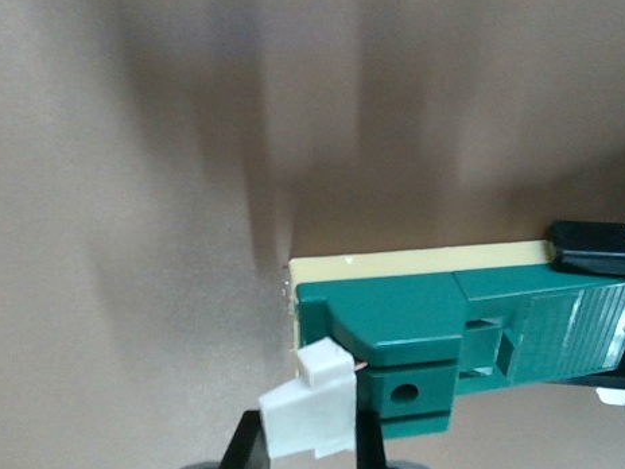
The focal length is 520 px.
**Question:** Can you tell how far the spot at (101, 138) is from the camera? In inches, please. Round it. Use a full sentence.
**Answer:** The spot at (101, 138) is at a depth of 6 inches.

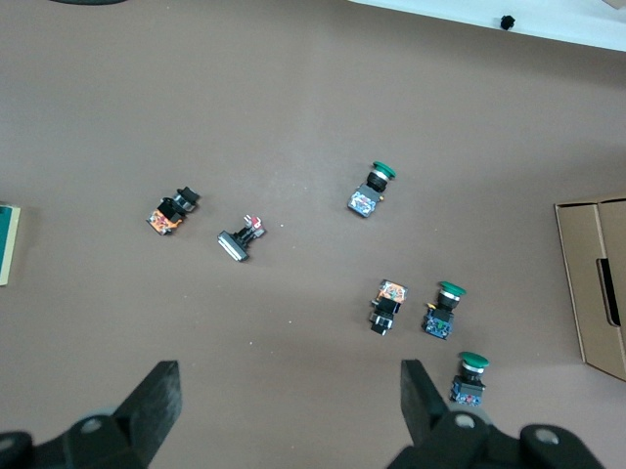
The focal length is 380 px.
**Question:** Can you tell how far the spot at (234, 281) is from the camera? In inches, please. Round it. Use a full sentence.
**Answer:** The spot at (234, 281) is at a depth of 23 inches.

